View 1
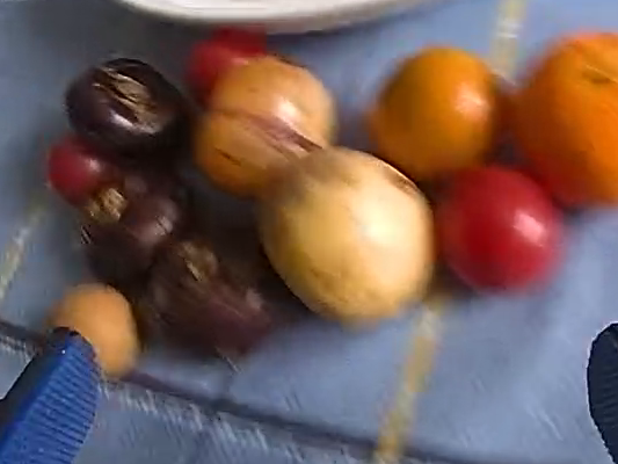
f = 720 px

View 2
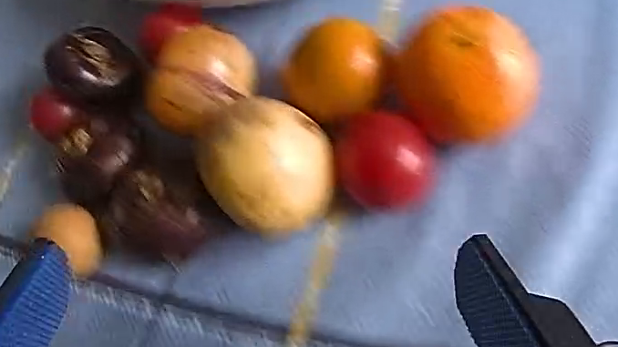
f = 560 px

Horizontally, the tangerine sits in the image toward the right.
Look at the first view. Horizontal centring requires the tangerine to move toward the left.
